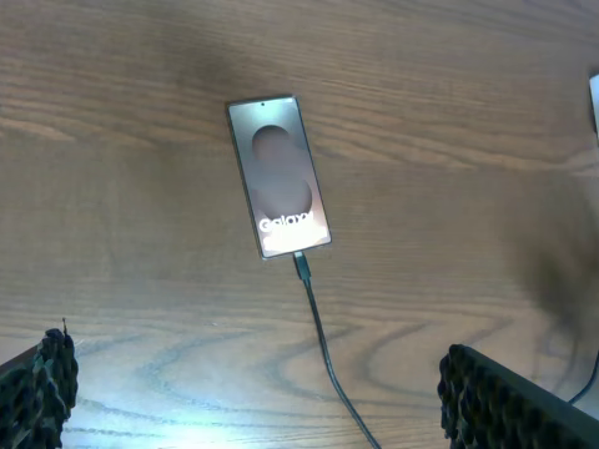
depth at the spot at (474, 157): 51 cm
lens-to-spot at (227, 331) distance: 39 cm
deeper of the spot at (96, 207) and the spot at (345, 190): the spot at (345, 190)
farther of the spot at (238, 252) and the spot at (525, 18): the spot at (525, 18)
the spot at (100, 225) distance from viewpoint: 36 cm
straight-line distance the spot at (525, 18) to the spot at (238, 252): 51 cm
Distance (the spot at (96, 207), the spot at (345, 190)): 25 cm
